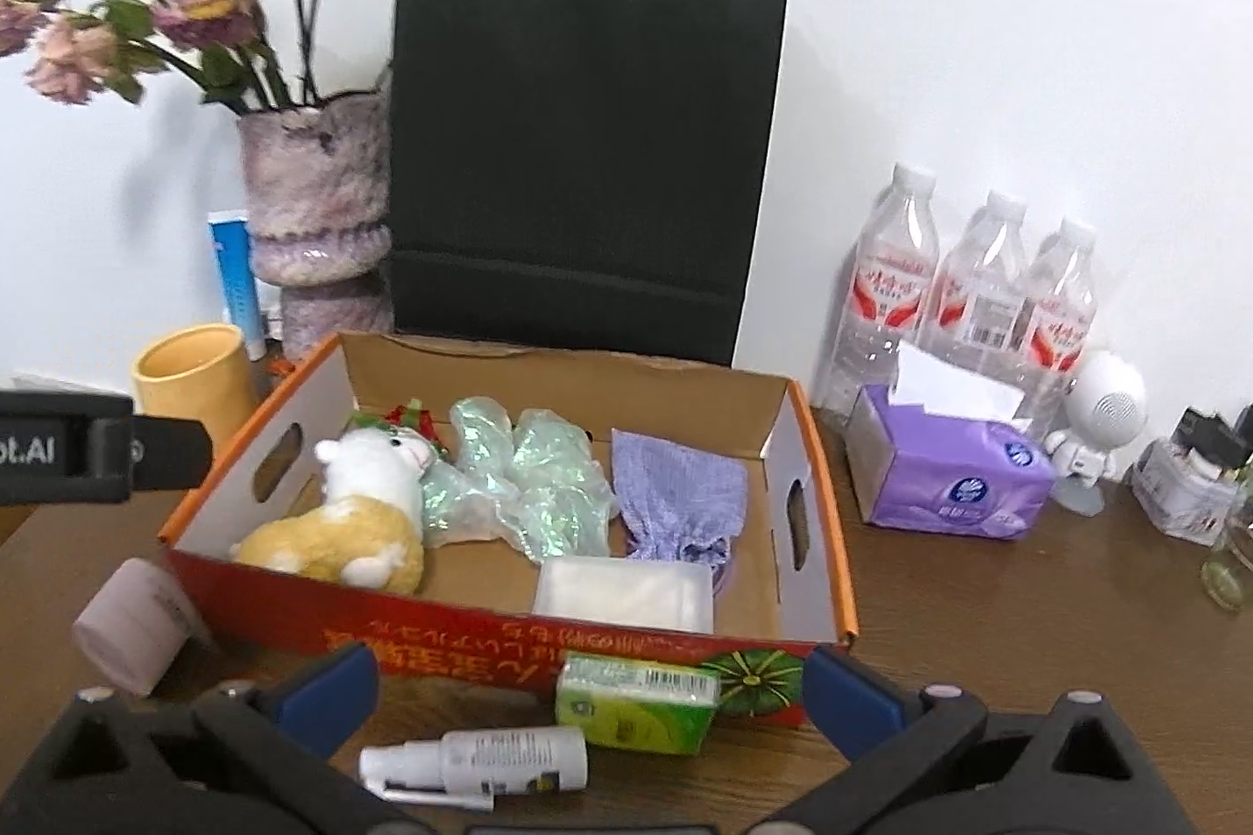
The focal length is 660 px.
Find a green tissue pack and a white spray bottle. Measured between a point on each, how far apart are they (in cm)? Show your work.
Green tissue pack: at (634, 702), depth ≈ 25.5 cm
White spray bottle: at (476, 765), depth ≈ 24.8 cm
Difference across the image ≈ 7.0 cm
Depth difference = 25.5 - 24.8 = 0.7 cm
Distance = √(difference across the image² + depth difference²) = √(7.0² + 0.7²) = 7.0 cm
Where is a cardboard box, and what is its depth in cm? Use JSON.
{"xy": [503, 642], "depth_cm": 27.0}
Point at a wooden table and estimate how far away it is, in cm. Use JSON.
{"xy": [985, 606], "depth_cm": 36.1}
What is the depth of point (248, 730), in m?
0.074
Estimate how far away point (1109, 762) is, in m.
0.062
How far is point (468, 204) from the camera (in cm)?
39.8
